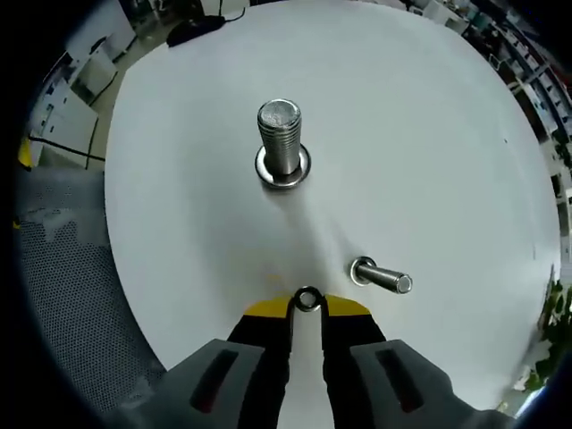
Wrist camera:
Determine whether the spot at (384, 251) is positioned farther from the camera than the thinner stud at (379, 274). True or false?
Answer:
true
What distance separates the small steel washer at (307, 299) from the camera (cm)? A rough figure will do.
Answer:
roughly 12 cm
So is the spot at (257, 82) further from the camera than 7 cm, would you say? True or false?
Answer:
true
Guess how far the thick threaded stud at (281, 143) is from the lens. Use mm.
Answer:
roughly 83 mm
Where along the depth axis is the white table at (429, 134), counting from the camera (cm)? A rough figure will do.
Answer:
roughly 15 cm
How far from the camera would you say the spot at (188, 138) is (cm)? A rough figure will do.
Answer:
roughly 14 cm
